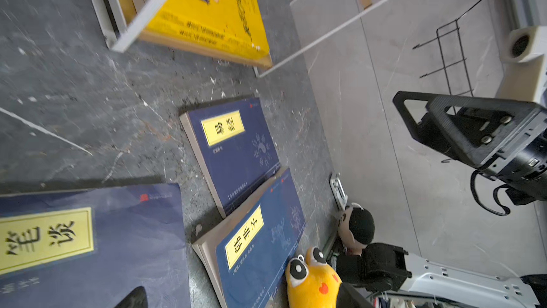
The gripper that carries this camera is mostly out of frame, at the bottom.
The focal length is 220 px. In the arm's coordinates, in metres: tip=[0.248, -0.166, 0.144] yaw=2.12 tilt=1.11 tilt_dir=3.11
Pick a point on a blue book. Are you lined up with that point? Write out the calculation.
Blue book: pixel (228, 133)
Spot straight below the gripper: (118, 288)
Offset right in the picture ≈ 0.108 m
Offset up in the picture ≈ 0.184 m
Picture right, in the arm's axes = (cos(yaw), sin(yaw)) = (cos(2.12), sin(2.12)) = (-0.522, 0.853)
Picture up, in the arm's axes = (-sin(yaw), cos(yaw)) = (-0.853, -0.522)
Move = offset right × picture right + offset up × picture up = 0.108 × (-0.522, 0.853) + 0.184 × (-0.853, -0.522) = (-0.213, -0.004) m
Target = tip + move = (0.248, -0.166) + (-0.213, -0.004) = (0.035, -0.170) m
Distance to move = √((-0.213)² + (-0.004)²) = 0.213 m
Lined up (within 0.02 m)? 0.213 ≥ 0.02, so no
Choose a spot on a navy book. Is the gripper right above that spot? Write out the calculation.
Navy book: pixel (247, 250)
Spot straight below the gripper: (118, 288)
Offset right in the picture ≈ 0.142 m
Offset up in the picture ≈ 0.035 m
Picture right, in the arm's axes = (cos(yaw), sin(yaw)) = (cos(2.12), sin(2.12)) = (-0.522, 0.853)
Picture up, in the arm's axes = (-sin(yaw), cos(yaw)) = (-0.853, -0.522)
Move = offset right × picture right + offset up × picture up = 0.142 × (-0.522, 0.853) + 0.035 × (-0.853, -0.522) = (-0.104, 0.103) m
Target = tip + move = (0.248, -0.166) + (-0.104, 0.103) = (0.144, -0.063) m
Distance to move = √((-0.104)² + 0.103²) = 0.146 m
Lined up (within 0.02 m)? 0.146 ≥ 0.02, so no
